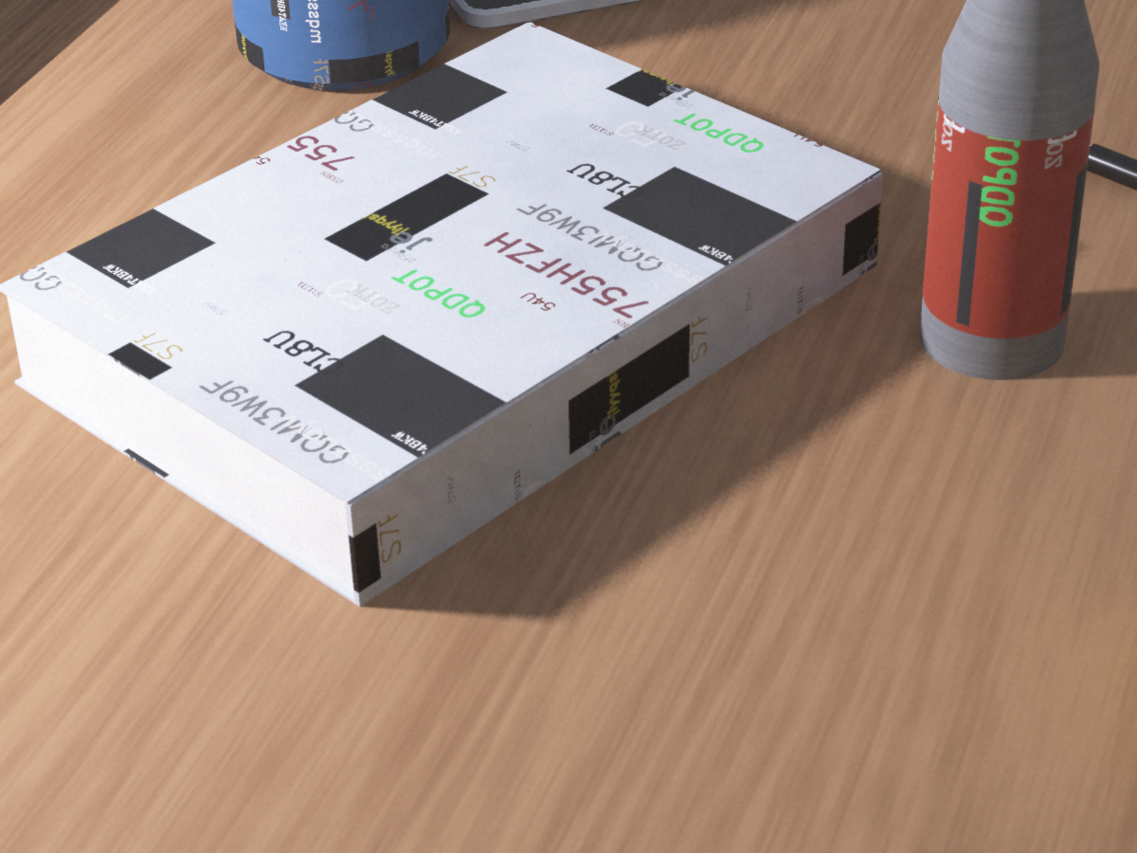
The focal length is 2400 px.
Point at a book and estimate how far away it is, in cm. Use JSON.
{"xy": [440, 299], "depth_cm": 69.2}
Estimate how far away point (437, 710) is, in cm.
60.5
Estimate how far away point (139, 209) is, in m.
0.80
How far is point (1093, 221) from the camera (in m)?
0.79
